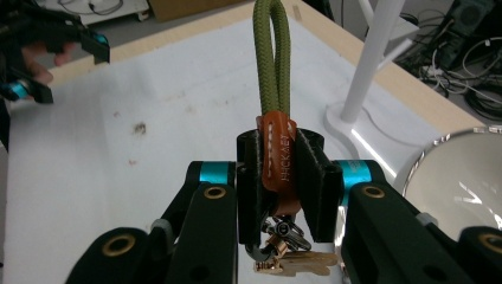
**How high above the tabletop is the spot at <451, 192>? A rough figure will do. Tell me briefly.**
It's 38 millimetres up.

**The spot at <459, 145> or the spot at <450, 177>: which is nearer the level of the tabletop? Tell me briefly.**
The spot at <450, 177> is lower.

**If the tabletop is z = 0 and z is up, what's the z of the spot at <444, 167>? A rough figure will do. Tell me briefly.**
Its height is 61 millimetres.

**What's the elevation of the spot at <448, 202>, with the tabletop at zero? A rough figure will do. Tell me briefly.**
Its height is 30 millimetres.

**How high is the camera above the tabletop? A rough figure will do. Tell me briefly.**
It's 268 millimetres up.

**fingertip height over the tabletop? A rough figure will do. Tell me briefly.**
The drop is 173 millimetres.

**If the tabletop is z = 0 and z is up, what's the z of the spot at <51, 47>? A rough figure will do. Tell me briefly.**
Its height is 94 millimetres.

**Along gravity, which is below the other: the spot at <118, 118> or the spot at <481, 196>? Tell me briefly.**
It's the spot at <118, 118>.

